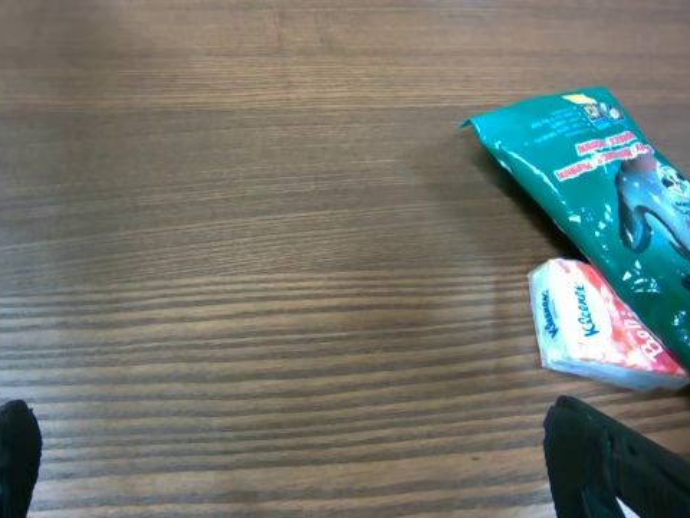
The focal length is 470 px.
Input: I'd like the distance from the camera to the point at (22, 334).
A: 32.7 cm
B: 20.1 cm
Output: B: 20.1 cm
Input: Is the point at (178, 348) farther from the camera than the point at (285, 213)?
A: Yes
B: No
Output: B: No
Input: From the camera's point of view, is the point at (312, 425) more than 31 cm away?
A: Yes
B: No
Output: B: No
Input: Which is closer: the point at (42, 347), the point at (552, 242)?
A: the point at (42, 347)
B: the point at (552, 242)
Output: A: the point at (42, 347)
